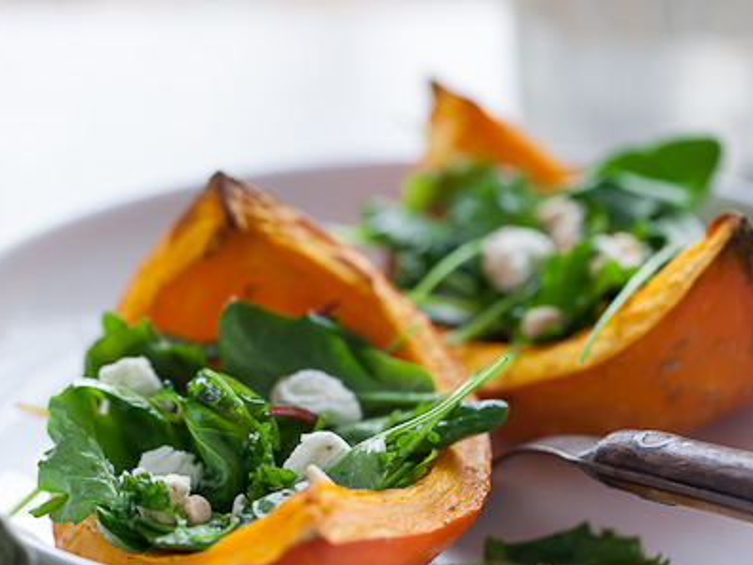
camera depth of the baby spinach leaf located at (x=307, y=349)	20.8 in
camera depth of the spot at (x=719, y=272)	20.7 in
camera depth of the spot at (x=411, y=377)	20.6 in
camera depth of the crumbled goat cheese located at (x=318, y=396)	19.9 in
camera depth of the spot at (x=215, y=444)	18.9 in
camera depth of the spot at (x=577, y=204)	24.3 in
